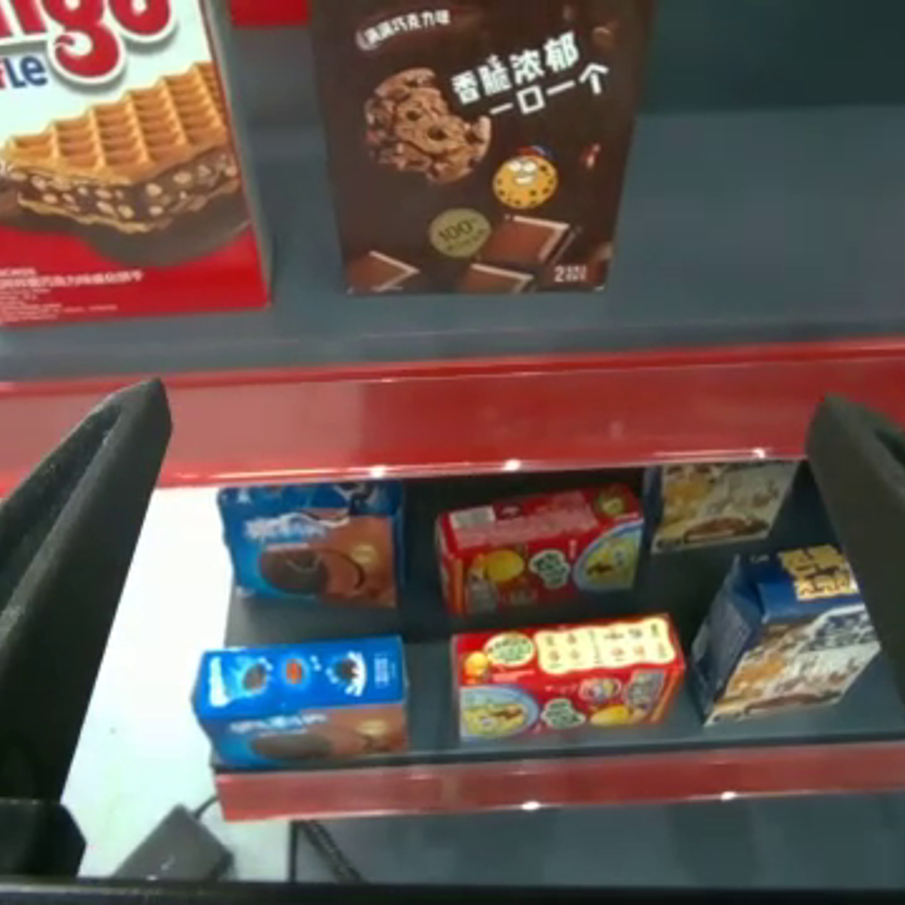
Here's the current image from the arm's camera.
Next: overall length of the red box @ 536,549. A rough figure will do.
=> Roughly 15 cm.
